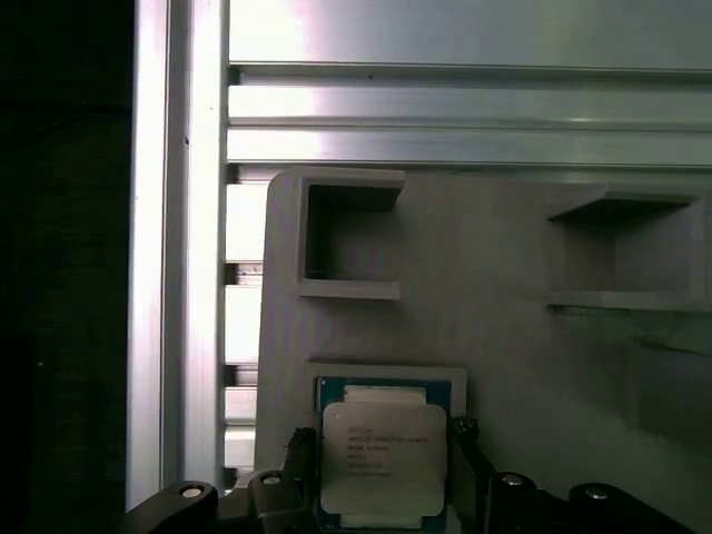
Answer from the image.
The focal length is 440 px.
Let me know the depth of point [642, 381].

0.162 m or so.

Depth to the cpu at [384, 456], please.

Around 0.147 m.

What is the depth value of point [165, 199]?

It's roughly 0.173 m from the lens.

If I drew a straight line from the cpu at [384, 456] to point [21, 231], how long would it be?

That's roughly 1.162 m.

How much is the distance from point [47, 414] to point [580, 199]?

Best guess: 1.194 m.

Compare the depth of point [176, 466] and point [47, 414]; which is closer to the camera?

Point [176, 466].

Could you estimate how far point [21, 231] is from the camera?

Close to 1.000 m.

